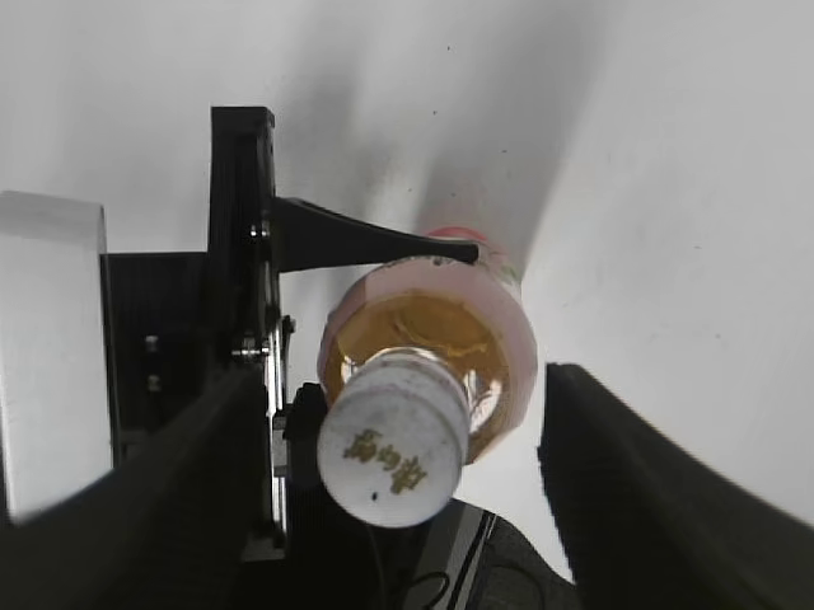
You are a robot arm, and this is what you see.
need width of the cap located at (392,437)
2.8 centimetres
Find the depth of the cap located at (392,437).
11.7 centimetres
